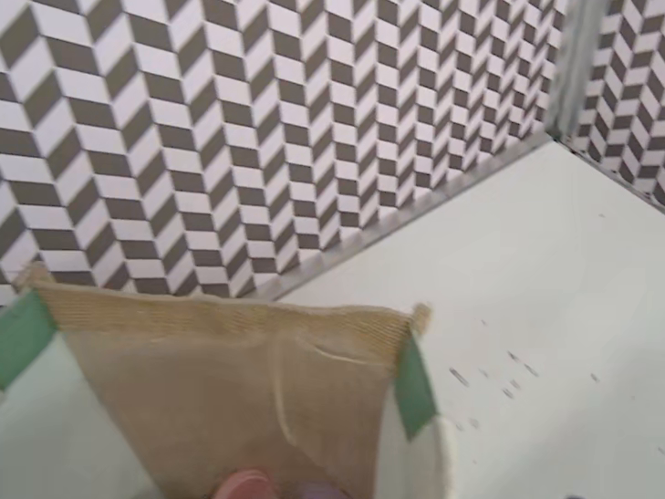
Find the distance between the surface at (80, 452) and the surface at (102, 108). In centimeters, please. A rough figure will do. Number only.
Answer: 21
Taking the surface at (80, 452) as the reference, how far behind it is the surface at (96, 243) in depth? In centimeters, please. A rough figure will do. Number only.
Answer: 14
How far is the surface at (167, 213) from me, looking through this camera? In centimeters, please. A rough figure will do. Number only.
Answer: 51
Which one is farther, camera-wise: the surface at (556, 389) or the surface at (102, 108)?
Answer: surface at (556, 389)
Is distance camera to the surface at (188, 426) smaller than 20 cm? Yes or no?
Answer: No.
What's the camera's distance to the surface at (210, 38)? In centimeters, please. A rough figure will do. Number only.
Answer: 44
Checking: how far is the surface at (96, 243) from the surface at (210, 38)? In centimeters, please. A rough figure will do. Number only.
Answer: 17
